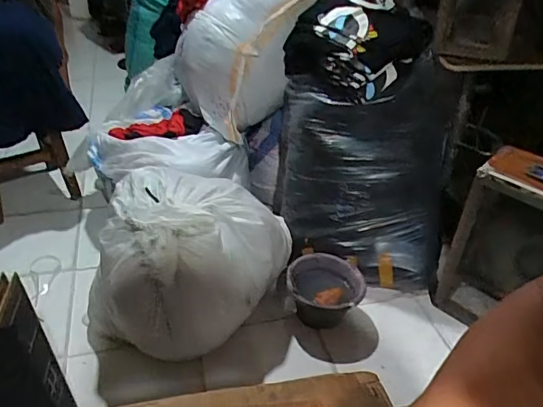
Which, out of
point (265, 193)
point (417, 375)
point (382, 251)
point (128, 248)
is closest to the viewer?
point (128, 248)

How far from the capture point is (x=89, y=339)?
156.8cm

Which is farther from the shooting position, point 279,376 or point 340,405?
point 279,376

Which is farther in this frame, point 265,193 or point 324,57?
point 265,193

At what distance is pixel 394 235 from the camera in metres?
1.717

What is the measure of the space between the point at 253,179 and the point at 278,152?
166mm

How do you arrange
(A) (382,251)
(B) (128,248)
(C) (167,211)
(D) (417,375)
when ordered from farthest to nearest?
1. (A) (382,251)
2. (D) (417,375)
3. (B) (128,248)
4. (C) (167,211)

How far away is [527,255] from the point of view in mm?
1581

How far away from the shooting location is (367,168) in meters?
1.701

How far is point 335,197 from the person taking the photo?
1.731 metres

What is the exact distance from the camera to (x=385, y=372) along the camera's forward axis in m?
1.523

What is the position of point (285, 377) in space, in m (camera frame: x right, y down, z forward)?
(0.043, 0.530, 1.435)

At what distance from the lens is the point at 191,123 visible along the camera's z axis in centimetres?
206.1

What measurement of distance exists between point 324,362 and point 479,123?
115.0 centimetres

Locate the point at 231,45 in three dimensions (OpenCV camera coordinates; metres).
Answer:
(-0.159, -0.624, 1.861)

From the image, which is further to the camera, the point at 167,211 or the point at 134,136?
the point at 134,136

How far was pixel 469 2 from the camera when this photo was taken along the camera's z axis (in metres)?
1.616

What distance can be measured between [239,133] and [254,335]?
84.4 centimetres

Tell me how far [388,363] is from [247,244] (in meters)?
0.603

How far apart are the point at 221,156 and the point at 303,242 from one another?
477 mm

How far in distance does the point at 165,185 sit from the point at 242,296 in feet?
1.412

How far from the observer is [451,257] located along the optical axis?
163.6 centimetres

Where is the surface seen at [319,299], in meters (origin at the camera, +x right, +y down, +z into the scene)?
(0.166, 0.335, 1.642)
